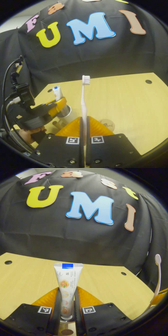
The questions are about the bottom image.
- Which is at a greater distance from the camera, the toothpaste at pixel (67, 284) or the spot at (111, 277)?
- the spot at (111, 277)
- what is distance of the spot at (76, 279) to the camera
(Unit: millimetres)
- 100 millimetres
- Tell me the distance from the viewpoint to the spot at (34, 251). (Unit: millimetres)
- 499 millimetres
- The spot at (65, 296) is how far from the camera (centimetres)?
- 9.8 centimetres
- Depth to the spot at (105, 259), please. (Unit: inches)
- 26.0 inches
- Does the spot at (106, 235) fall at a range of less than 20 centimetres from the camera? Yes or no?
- no
